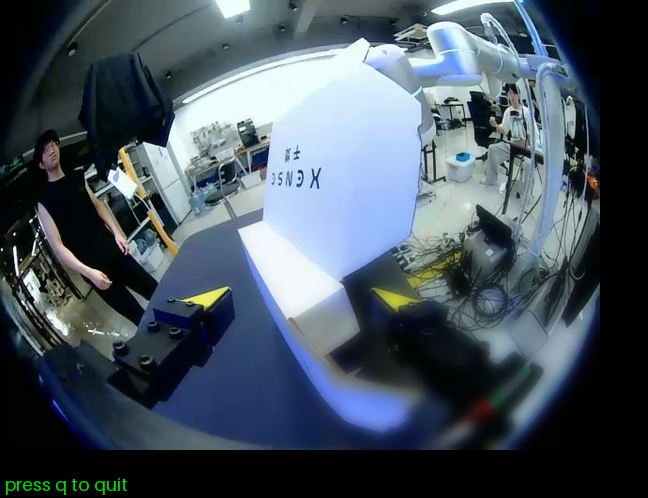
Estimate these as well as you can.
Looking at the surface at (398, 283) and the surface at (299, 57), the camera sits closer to the surface at (398, 283).
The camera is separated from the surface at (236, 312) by 1.1 feet.
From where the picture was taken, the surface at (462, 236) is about 3.6 feet away.
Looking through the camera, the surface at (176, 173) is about 12.9 feet away.
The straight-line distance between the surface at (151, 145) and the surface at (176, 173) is 3.3 feet.
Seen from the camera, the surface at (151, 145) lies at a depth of 10.1 feet.
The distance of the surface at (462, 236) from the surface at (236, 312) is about 4.9 feet.
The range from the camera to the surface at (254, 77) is 12.5 feet.
